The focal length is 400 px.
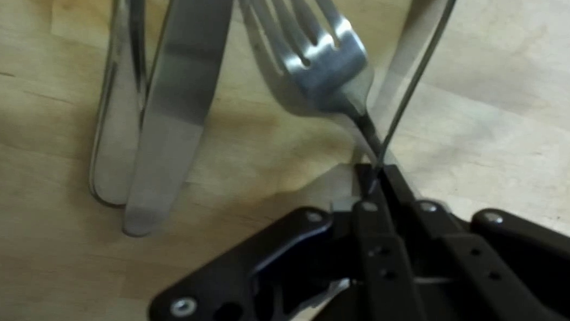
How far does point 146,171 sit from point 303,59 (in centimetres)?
7.4

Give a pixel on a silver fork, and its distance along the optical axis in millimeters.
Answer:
[330, 65], 142 millimeters

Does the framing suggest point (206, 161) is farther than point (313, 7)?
Yes

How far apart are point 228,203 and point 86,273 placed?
73 mm

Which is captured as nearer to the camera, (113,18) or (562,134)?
(113,18)

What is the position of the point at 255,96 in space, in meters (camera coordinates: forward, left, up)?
(0.155, 0.012, 0.025)

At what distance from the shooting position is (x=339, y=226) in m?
0.125

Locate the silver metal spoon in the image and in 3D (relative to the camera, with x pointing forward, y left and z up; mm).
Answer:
(427, 54), at (155, -57, 42)

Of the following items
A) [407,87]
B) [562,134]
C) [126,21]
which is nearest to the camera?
[126,21]

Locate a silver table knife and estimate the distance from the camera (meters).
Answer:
(183, 87), 0.144 meters

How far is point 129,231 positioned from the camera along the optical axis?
0.171 metres

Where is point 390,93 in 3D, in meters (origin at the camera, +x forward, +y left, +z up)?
(0.161, -0.044, 0.028)

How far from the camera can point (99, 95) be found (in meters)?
0.148

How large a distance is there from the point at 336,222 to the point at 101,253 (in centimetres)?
11.3

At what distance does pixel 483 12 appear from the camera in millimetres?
150

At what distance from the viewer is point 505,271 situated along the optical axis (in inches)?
3.50

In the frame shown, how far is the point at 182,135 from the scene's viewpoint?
152 millimetres

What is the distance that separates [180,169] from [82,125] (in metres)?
0.039

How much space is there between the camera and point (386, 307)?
0.250ft

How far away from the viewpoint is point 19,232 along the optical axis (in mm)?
171
